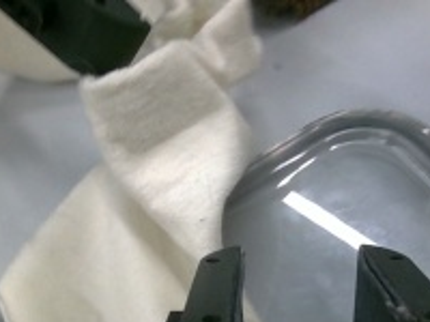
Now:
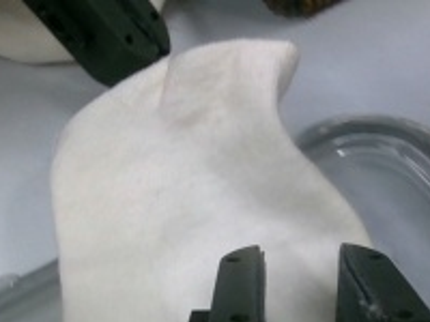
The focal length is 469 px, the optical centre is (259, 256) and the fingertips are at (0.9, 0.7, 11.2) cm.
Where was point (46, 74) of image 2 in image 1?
[63, 92]
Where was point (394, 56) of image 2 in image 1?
[380, 52]
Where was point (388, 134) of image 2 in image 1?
[377, 126]
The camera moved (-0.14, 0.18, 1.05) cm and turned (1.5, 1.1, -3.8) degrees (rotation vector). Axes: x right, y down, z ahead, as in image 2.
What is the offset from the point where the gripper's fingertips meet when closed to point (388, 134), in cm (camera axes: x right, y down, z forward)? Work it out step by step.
Match in image 1: (377, 126)
Lens distortion: small
Corrected for the turn = (377, 126) rotated by (-1.5, -1.1, 3.8) degrees = (375, 147)
Disparity in x = 375 − 388 = -13 px
Pixels from centre = 375 − 259 = 116 px
Depth = (focal length × move right − pixels from centre × move ahead) ÷ disparity = (469 × (-0.14) − 116 × 1.05) ÷ (-13) = (-65.66 − 121.8) ÷ (-13) = -187.46 ÷ (-13) = 14.4 cm
Right of the camera = (x − centre x) × depth ÷ focal length = (388 − 259) × 14.4 ÷ 469 = 4.0 cm
Down from the camera = (y − centre y) × depth ÷ focal length = (134 − 256) × 14.4 ÷ 469 = -3.7 cm
From the fingertips = (right, down, depth) − fingertips = (4.0, -3.7, 14.4) − (0.9, 0.7, 11.2) = (3.1, -4.4, 3.2) cm
Is that point where the fingertips would close? no
